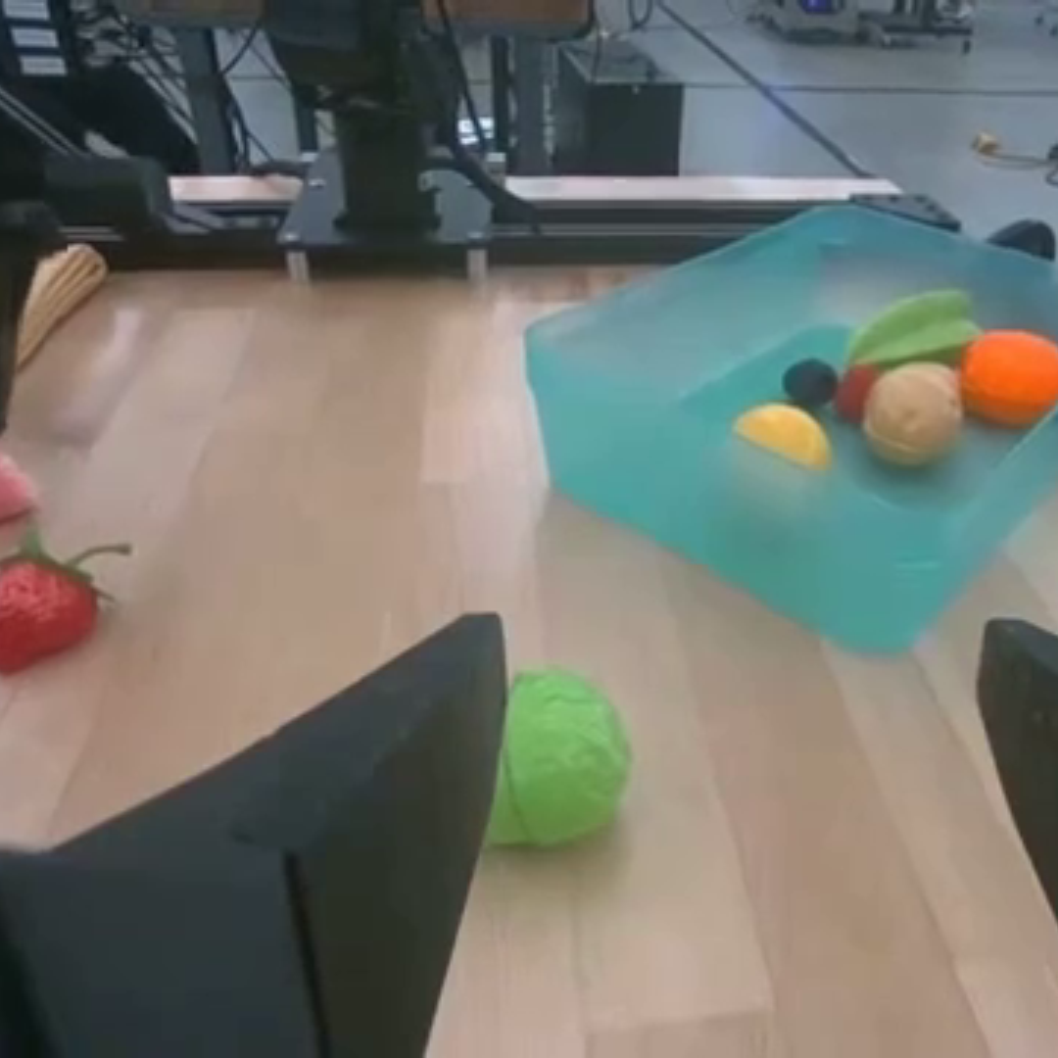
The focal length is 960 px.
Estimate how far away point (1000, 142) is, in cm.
371.6
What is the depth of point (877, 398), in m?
0.43
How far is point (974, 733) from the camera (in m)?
0.31
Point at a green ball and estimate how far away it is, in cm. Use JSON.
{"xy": [568, 739], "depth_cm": 25.5}
